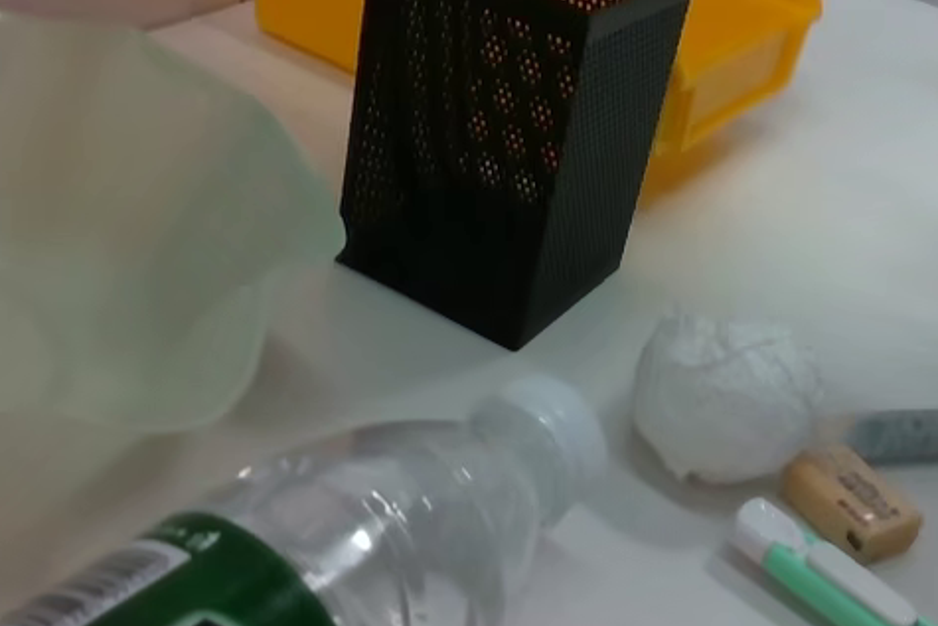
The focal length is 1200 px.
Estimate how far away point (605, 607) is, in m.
0.283
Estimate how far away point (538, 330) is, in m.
0.374
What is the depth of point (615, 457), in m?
0.331
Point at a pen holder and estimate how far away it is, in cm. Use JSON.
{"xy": [512, 121], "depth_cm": 33.3}
